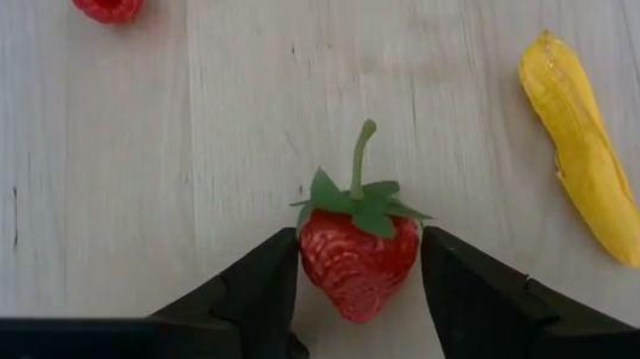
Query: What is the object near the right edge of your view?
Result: A long, yellow fruit- or vegetable-like item
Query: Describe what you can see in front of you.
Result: A red strawberry with green leaves and a stem sits between my two black gripper fingers, above a pale wooden surface. A long yellow item that looks like a fruit or vegetable lies to the right. Part of a small red berry-like item shows at the top left.
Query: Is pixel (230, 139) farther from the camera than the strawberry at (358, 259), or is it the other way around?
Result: Pixel (230, 139).
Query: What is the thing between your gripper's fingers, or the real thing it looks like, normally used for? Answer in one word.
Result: Eating
